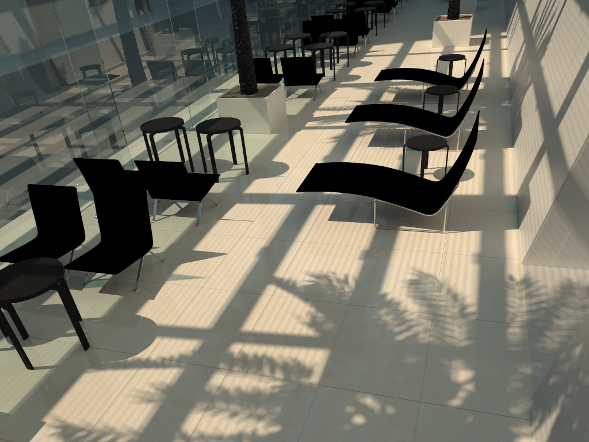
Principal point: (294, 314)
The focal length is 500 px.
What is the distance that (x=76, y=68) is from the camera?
685 centimetres

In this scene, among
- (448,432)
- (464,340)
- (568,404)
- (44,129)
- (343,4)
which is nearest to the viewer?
(568,404)

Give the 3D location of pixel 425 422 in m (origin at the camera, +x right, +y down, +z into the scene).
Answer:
(0.99, 0.81, 3.77)

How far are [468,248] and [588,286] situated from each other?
50.1 inches

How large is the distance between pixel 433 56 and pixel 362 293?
10.9m

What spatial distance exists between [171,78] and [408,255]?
6.10m

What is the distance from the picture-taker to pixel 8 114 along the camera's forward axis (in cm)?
598

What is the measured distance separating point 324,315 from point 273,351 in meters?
0.68

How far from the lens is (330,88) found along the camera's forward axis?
38.1 ft

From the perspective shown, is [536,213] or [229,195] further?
[229,195]

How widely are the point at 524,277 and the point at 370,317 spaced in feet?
5.57

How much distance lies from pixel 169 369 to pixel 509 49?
12678 mm

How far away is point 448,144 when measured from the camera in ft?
26.9

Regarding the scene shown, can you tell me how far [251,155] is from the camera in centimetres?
857

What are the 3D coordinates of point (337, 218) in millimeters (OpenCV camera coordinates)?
(554, -1240, 6484)

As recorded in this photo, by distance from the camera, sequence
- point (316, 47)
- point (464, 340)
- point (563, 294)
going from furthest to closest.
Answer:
point (316, 47) > point (563, 294) > point (464, 340)

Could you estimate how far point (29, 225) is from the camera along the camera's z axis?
6.47m

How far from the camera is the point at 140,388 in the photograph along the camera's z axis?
432cm

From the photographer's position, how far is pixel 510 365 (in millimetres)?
4158

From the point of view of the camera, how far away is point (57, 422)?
4.09 metres

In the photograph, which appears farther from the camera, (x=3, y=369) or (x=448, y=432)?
(x=3, y=369)

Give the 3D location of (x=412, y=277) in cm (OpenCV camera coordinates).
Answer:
(124, -39, 529)
